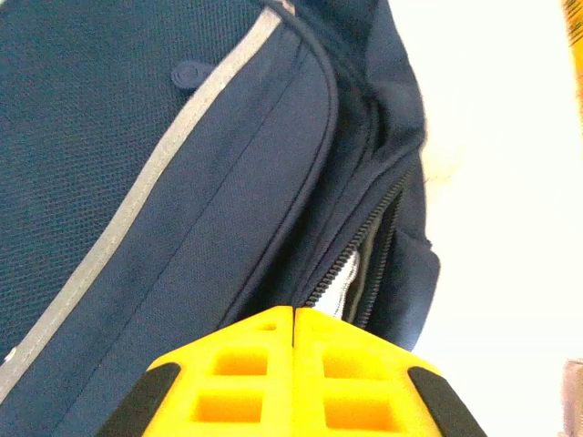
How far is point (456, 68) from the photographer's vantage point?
0.247 m

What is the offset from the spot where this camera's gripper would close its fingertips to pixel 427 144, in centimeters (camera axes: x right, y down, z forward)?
(9.0, -7.8, 13.9)

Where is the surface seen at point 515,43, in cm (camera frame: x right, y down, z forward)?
(16.4, -12.7, 25.7)

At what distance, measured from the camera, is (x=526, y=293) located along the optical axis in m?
0.225

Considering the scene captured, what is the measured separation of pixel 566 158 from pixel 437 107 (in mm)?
99

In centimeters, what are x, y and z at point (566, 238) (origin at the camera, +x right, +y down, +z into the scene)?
(18.4, 1.4, 23.5)

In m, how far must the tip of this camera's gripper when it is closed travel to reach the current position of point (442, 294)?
0.155

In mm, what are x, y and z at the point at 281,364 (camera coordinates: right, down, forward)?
(-2, 27, 64)

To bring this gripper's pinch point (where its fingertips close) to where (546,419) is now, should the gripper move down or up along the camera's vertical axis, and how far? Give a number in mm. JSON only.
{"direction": "down", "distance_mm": 92}

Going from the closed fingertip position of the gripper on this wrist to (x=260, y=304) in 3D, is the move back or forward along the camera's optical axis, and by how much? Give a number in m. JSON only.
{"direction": "forward", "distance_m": 0.040}

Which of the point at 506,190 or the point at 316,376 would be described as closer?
the point at 316,376

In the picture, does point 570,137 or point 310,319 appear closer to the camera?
point 310,319

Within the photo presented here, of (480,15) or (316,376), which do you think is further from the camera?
(480,15)

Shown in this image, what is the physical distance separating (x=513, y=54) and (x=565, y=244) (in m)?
0.139

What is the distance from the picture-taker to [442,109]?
0.240 metres

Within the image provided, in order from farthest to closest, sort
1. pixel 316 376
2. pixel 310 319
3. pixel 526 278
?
pixel 526 278
pixel 310 319
pixel 316 376

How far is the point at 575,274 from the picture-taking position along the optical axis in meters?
0.231

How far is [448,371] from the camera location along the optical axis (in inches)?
8.27

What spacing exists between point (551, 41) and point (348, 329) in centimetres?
30.0

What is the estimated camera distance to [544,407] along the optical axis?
213mm

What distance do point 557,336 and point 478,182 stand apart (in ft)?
0.355

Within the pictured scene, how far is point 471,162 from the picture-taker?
236 millimetres

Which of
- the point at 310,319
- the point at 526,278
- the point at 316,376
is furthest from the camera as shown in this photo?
the point at 526,278

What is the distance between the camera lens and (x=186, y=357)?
66mm

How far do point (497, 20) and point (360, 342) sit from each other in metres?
0.288

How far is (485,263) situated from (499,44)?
160mm

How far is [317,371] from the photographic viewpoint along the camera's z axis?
63mm
